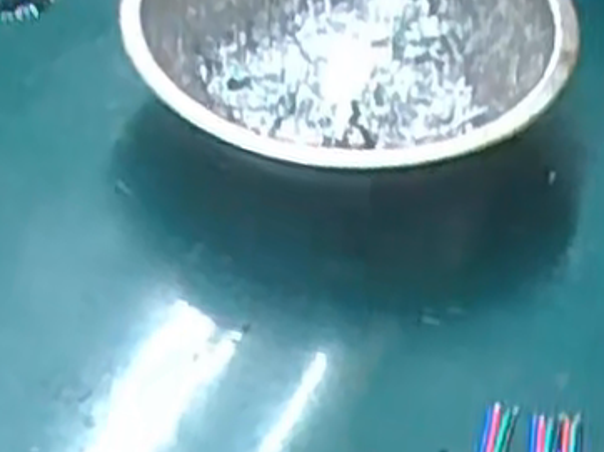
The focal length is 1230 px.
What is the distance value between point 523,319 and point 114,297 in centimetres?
10.9

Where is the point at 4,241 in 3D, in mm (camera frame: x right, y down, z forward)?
(-82, 4, 335)

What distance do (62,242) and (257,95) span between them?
0.247 ft

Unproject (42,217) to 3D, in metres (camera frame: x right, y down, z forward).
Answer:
(-0.073, -0.002, 0.341)

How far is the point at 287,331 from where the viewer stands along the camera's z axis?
1.039ft

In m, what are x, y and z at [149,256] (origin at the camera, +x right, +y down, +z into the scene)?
(-0.041, 0.008, 0.331)

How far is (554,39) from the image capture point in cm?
34.2

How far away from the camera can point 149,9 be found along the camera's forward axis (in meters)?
0.357

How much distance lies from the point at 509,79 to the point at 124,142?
11.6 cm

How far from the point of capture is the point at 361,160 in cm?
30.8

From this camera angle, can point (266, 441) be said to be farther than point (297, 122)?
No

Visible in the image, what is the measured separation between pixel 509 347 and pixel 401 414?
0.038 metres

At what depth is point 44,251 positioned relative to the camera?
1.093 ft

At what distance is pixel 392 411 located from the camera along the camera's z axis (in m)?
0.301

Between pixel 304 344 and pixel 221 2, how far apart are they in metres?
0.126

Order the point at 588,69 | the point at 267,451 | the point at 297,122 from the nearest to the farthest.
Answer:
the point at 267,451
the point at 297,122
the point at 588,69

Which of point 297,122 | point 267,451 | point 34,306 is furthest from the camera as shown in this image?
point 297,122

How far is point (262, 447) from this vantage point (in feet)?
0.959

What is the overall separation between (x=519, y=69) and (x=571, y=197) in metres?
0.040

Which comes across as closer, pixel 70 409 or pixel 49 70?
pixel 70 409

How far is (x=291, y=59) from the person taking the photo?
37.8 cm

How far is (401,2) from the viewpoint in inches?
15.71

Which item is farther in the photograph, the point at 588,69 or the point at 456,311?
the point at 588,69
